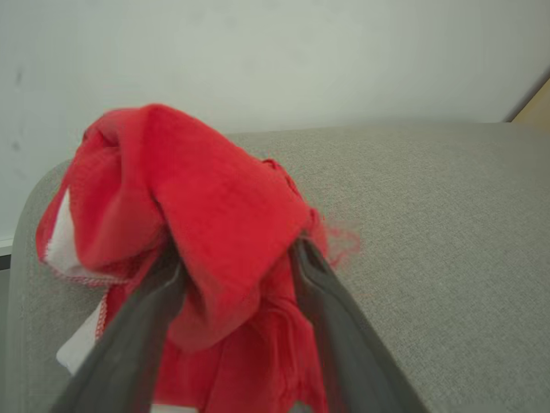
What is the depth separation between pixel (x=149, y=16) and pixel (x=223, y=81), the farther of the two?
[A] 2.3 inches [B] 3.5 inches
B

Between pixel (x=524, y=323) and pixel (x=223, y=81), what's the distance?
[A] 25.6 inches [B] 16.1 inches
B

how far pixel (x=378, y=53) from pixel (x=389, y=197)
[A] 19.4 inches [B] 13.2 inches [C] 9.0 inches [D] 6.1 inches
B

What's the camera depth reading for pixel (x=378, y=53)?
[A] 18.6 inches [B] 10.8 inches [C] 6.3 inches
A

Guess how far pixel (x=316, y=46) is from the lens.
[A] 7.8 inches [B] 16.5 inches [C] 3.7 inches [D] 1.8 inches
B

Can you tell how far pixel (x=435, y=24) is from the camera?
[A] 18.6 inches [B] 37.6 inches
A

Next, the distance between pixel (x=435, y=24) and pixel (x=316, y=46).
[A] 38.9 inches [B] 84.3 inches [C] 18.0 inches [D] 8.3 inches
D

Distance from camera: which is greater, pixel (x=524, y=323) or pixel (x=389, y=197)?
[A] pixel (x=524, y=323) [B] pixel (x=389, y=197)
B

